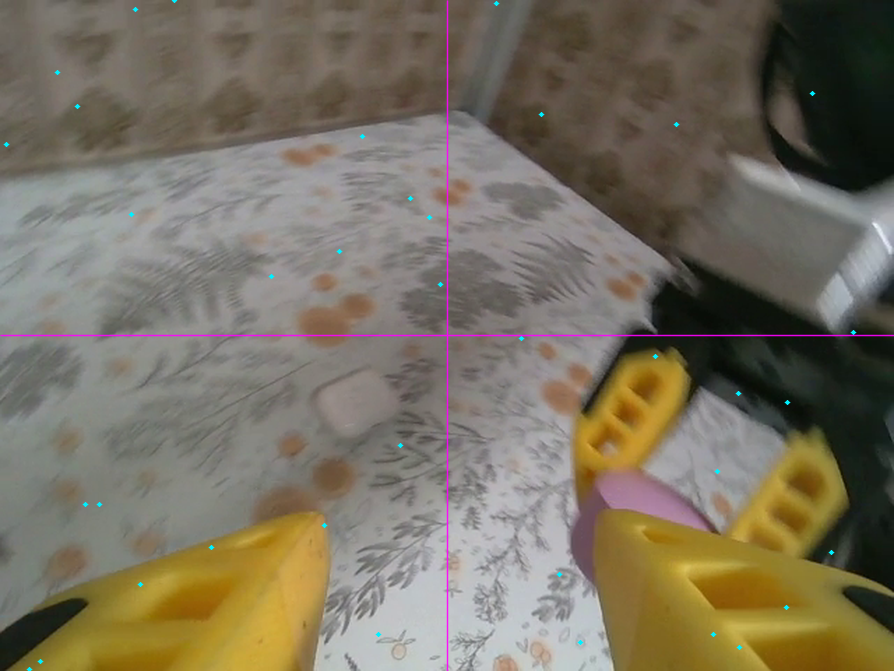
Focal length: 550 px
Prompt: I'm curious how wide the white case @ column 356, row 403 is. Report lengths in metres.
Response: 0.056m.

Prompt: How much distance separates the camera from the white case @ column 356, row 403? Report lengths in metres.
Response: 0.395m.

